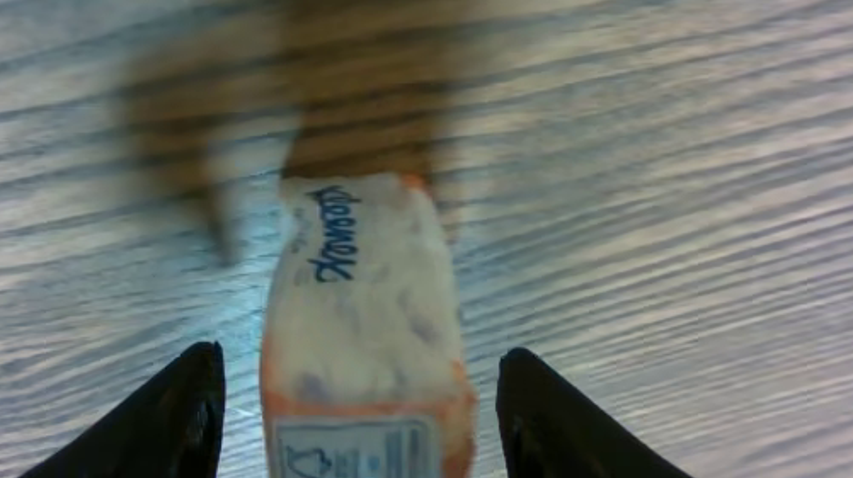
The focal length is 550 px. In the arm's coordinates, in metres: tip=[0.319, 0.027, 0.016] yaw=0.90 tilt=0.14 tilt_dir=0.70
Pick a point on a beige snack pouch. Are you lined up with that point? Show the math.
Beige snack pouch: at (368, 400)
Going straight down, the gripper lands at: (350, 288)
Error right in the image ≈ -0.002 m
Error up in the image ≈ 0.014 m, ignoring height (the point only appears below the landing spot because of the viewpoint)
Image right, in the arm's axes = (cos(yaw), sin(yaw)) = (cos(0.90), sin(0.90)) = (0.622, 0.783)
Image up, in the arm's axes = (-sin(yaw), cos(yaw)) = (-0.783, 0.622)
Move = error right × image right + error up × image up = -0.002 × (0.622, 0.783) + 0.014 × (-0.783, 0.622) = (-0.012, 0.007) m
Goal = tip + move = (0.319, 0.027) + (-0.012, 0.007) = (0.307, 0.034) m
Distance to move = √((-0.012)² + 0.007²) = 0.014 m
Lined up (within 0.02 m)? 0.014 < 0.02, so yes
